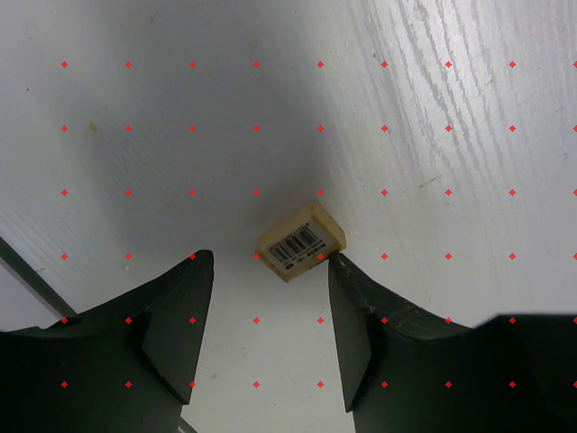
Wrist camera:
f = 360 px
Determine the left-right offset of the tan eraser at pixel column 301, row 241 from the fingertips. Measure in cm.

1.3 cm right

